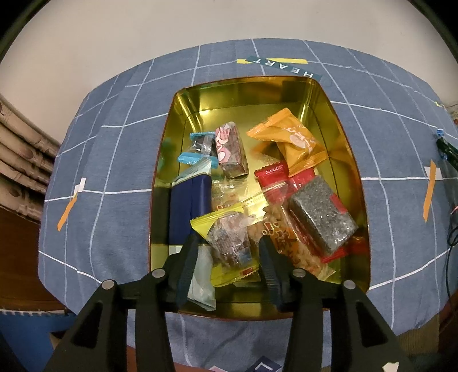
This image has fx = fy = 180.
(1) Quick one: tapping the yellow packet at (301, 150) to move it farther from the brown snack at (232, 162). left or right side, as seen in the image?
Solution: left
(2) If a cover slid in from the right edge of the image, would the yellow packet at (301, 150) be hidden after or before the brown snack?
Solution: before
